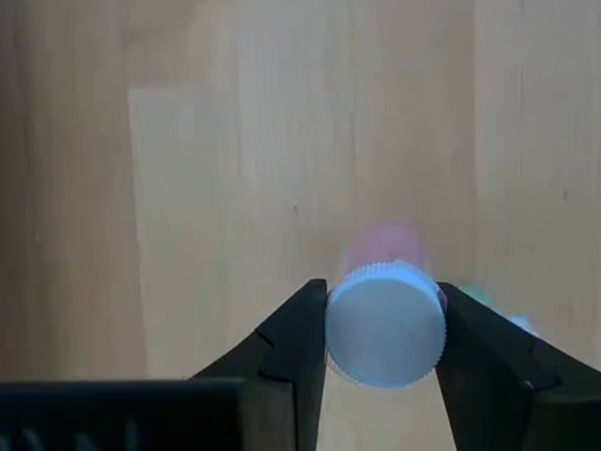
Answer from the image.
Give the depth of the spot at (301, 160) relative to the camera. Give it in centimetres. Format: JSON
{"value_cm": 17.5}

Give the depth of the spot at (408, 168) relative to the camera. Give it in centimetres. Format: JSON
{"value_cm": 16.7}

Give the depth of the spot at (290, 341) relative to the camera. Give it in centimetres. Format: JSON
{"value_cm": 7.2}

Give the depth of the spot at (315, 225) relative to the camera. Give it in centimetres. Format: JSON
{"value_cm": 17.6}

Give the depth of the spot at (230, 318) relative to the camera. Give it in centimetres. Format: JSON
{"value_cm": 18.5}

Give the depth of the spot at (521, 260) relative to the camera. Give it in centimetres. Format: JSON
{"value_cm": 16.2}

